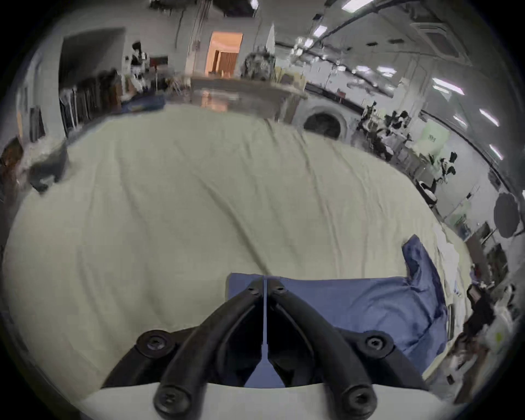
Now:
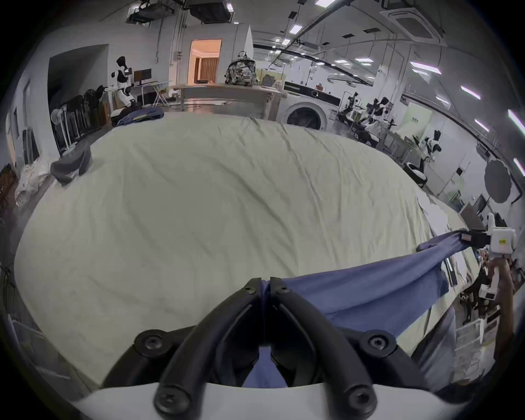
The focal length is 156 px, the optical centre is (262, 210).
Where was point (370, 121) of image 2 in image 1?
[387, 133]
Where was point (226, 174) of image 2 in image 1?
[217, 213]
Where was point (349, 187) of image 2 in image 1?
[377, 233]
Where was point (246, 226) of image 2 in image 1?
hidden
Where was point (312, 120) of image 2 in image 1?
[331, 126]
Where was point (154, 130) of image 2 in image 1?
[144, 128]
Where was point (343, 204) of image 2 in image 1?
[369, 263]
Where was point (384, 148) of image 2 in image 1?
[397, 162]
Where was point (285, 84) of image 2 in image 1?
[306, 85]
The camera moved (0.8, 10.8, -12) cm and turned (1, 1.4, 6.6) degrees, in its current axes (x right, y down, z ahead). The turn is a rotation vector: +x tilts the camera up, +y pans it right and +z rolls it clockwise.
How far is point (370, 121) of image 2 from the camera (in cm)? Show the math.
Same point in image 1: (387, 133)
Lens distortion: too large to triangulate
Depth by eye ≈ 323.6 cm
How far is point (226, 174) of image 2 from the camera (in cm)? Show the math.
Same point in image 1: (217, 213)
Lens distortion: small
With the camera's turn undone = (217, 213) rotated by (-1, -1.4, -6.6) degrees = (214, 221)
Shift in y = 221 - 174 = 47 px
Pixels from centre = 221 - 210 = 11 px
Depth = (focal length · move down - pixels from centre · move ahead) / shift = (156 · 10.8 - 11 · (-12)) / 47 = (1684.8 - (-132)) / 47 = 1816.8 / 47 = 38.7 cm
